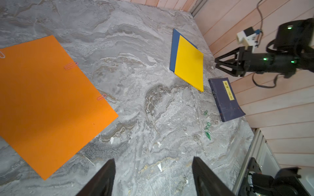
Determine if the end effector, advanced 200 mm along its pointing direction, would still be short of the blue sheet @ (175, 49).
Yes
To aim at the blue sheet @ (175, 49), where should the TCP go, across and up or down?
Right: 83 mm and up: 59 mm
